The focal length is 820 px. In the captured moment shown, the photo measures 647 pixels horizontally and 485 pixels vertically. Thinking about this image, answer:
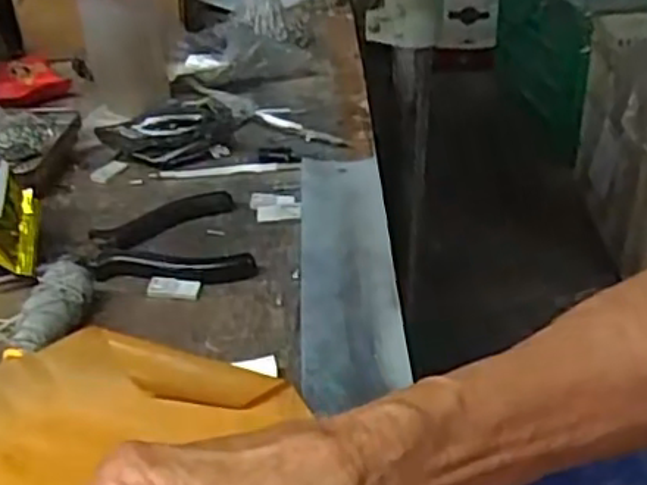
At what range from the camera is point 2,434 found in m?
0.369

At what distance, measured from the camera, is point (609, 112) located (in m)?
1.878

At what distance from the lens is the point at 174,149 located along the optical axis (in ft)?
1.987

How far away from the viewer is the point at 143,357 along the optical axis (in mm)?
384

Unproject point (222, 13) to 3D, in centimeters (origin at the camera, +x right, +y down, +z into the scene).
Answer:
(-11.9, -26.9, 95.9)

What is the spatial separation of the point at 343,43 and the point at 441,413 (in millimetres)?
653

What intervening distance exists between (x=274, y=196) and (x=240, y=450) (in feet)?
1.073

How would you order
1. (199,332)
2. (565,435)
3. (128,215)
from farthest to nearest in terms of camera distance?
(128,215) → (199,332) → (565,435)

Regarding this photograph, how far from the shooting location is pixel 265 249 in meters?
0.512

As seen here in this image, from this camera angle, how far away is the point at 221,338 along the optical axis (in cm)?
43.5

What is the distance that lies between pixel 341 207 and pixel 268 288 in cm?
9.4

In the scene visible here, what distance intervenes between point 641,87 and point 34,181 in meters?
1.599

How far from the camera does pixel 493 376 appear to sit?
287mm

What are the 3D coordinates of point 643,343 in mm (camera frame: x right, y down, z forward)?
(118, 38, 320)

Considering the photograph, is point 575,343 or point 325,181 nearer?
point 575,343

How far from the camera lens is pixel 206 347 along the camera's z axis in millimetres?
430

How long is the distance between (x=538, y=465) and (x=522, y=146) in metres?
1.708

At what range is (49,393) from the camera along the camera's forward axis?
38.3cm

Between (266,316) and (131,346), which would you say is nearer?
(131,346)

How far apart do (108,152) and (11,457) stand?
1.035 feet

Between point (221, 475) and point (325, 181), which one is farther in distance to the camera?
point (325, 181)

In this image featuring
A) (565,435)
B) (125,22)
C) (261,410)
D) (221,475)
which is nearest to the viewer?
(221,475)

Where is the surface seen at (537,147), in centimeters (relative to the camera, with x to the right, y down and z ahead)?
(48.5, -21.7, 193.6)
